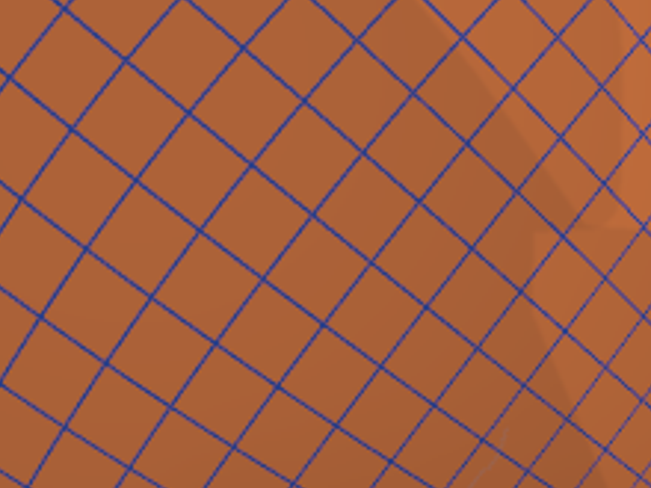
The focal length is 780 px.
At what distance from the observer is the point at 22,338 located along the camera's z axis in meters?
0.098

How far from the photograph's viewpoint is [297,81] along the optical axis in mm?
101

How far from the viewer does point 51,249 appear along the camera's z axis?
0.319ft

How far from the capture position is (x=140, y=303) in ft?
0.331

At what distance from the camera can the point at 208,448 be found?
4.16 inches
